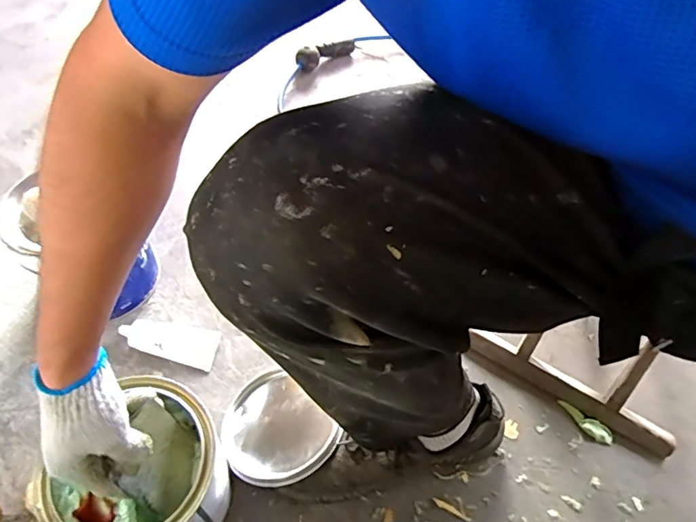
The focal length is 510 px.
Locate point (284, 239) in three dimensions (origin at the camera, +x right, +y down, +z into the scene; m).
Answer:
(-0.028, -0.009, 0.223)

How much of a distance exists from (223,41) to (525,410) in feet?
1.93

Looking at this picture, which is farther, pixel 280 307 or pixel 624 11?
pixel 280 307

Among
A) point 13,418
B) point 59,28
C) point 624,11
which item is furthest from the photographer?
point 59,28

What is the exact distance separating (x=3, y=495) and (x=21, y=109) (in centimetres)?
68.4

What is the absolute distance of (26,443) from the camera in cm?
60.4

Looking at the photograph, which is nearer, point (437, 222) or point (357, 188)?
point (357, 188)

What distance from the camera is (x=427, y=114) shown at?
0.901 ft

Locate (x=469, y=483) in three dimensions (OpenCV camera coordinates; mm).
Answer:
(143, 263, 611)

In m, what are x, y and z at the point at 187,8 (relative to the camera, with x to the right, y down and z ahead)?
(-0.079, -0.124, 0.249)

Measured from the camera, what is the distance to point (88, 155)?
31.4cm

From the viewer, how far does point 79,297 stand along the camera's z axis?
36.0 cm

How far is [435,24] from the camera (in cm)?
23.1

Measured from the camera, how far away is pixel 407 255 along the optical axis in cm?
24.6

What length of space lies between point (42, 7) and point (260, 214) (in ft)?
4.08

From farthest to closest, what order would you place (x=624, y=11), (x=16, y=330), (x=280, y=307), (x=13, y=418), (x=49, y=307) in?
1. (x=16, y=330)
2. (x=13, y=418)
3. (x=49, y=307)
4. (x=280, y=307)
5. (x=624, y=11)

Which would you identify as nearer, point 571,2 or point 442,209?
point 571,2

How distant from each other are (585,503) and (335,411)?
1.202 ft

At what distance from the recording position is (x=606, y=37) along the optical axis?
19.9 centimetres

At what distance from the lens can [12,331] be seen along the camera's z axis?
69.0cm

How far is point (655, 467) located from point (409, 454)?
332 mm

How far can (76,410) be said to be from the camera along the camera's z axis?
0.40m

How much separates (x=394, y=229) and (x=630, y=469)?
579 mm
